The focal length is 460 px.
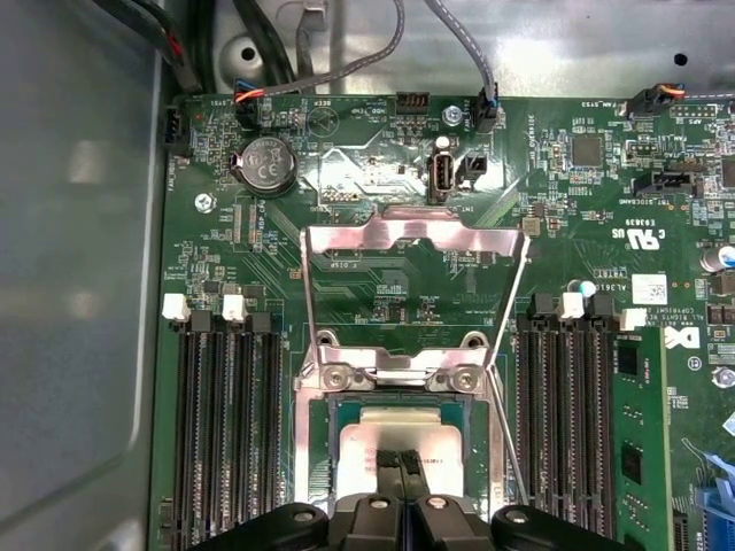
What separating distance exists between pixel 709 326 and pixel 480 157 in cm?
10.7

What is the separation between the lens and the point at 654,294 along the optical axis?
17.0cm

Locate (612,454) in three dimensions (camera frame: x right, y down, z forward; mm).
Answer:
(88, 61, 161)

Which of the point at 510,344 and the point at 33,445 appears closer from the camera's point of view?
the point at 33,445

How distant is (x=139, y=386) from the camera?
161mm

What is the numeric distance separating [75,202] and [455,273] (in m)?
0.12

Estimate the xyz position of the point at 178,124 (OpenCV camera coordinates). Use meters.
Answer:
(-0.070, -0.059, 0.168)

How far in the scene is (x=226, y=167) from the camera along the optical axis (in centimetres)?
17.5

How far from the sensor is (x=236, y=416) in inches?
6.45

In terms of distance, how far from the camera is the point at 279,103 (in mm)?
177

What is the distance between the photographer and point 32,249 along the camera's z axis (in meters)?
0.11

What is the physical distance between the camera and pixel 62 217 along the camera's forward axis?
12.1 cm

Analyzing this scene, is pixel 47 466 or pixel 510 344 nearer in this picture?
pixel 47 466

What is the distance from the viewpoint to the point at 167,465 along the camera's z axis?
165mm

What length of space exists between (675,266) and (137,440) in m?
0.21

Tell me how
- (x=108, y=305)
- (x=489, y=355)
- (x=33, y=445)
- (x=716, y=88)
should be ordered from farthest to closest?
1. (x=716, y=88)
2. (x=489, y=355)
3. (x=108, y=305)
4. (x=33, y=445)

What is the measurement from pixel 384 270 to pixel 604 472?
0.353 ft
